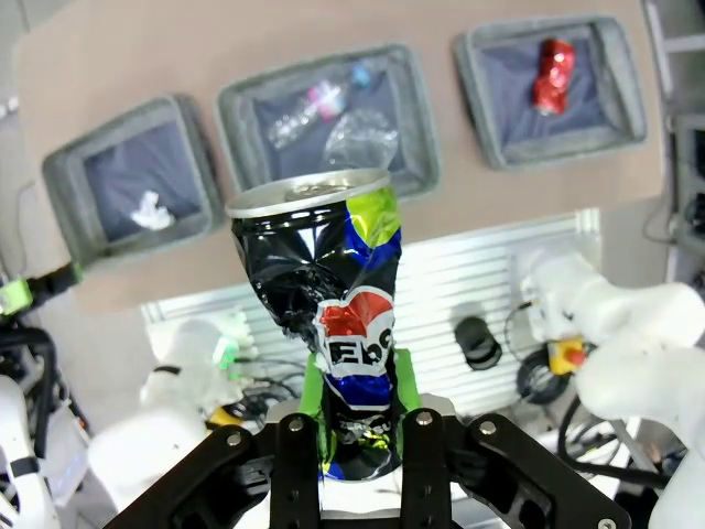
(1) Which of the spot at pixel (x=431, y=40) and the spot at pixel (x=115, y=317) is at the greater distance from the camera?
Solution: the spot at pixel (x=115, y=317)
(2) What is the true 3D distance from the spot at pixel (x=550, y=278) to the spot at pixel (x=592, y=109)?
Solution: 34.3 cm
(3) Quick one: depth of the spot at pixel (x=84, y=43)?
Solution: 51.8 cm
